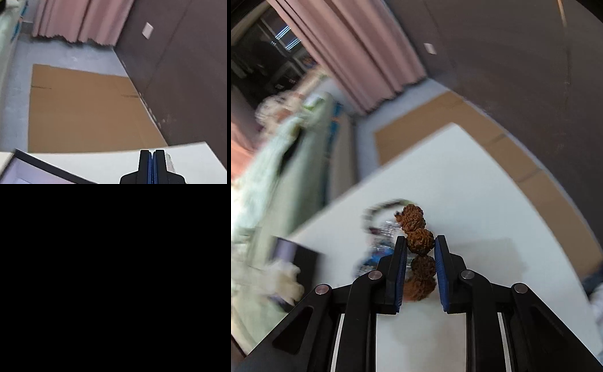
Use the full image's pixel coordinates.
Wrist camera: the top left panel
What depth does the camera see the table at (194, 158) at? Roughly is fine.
38 cm.

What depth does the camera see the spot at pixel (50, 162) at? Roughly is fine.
29 cm.

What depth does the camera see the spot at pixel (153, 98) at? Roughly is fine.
123 cm.

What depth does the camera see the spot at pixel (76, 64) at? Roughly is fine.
144 cm.

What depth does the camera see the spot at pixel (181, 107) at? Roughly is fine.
101 cm.

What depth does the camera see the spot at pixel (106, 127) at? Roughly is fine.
104 cm.

